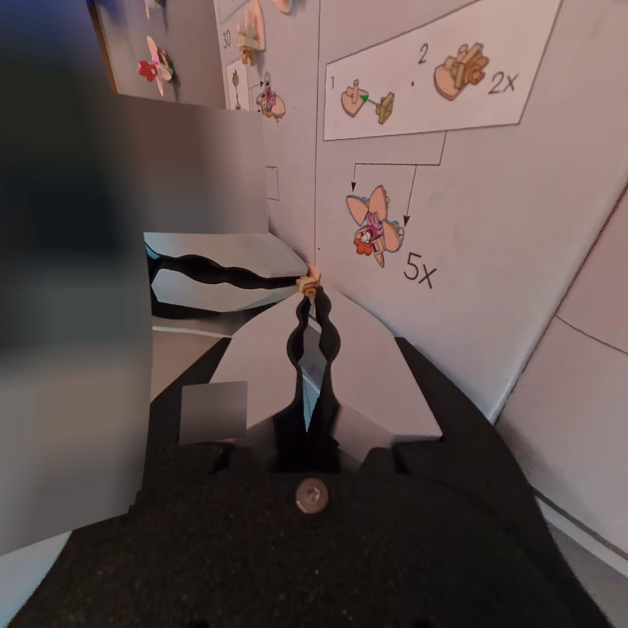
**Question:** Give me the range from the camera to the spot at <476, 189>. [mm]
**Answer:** Approx. 72 mm.

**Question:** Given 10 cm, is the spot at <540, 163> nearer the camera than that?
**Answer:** Yes.

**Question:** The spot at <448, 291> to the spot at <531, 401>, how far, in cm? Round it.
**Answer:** Approx. 4 cm.

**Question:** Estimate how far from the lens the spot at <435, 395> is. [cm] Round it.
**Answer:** Approx. 7 cm.

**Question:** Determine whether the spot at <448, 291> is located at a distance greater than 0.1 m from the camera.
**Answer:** No.

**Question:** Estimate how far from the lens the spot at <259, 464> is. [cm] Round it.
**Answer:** Approx. 6 cm.

